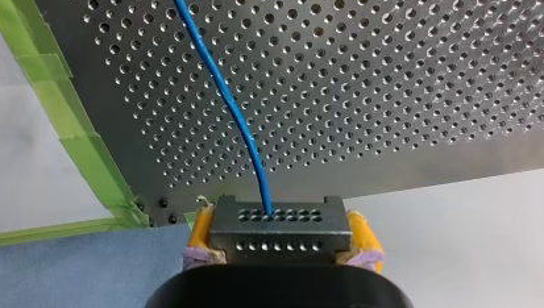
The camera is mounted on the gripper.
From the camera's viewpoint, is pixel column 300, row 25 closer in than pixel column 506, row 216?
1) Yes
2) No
1)
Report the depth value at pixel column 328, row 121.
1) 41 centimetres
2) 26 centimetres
1)
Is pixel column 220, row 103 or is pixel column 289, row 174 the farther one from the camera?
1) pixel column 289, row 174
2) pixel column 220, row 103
1)
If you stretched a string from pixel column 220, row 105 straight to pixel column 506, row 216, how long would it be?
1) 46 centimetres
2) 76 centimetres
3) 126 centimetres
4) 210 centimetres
1)
